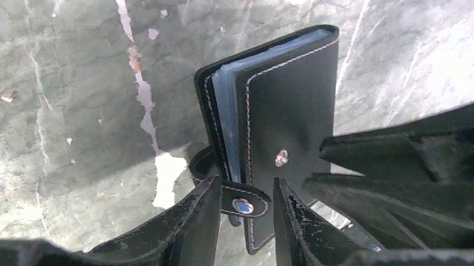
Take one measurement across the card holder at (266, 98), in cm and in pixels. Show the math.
Physical size ≈ 10.8 cm
Edge pixels: (255, 252), (267, 42)
Size in pixels = √((267 - 255)² + (252 - 42)²) = 210 px
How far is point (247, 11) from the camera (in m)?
0.153
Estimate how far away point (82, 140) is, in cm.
13.5
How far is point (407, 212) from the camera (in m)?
0.140
